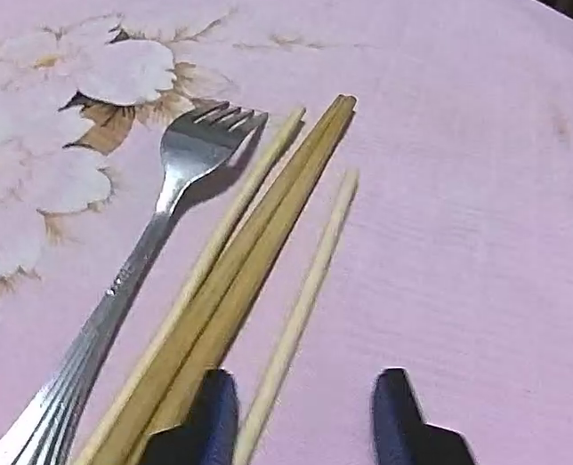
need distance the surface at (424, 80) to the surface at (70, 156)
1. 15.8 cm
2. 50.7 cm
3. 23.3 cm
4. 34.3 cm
1

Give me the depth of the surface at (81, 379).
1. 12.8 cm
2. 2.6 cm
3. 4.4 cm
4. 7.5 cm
1

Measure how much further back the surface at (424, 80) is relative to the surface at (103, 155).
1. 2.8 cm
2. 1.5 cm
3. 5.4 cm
3

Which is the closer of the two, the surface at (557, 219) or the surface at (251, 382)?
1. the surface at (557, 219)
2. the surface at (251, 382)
2

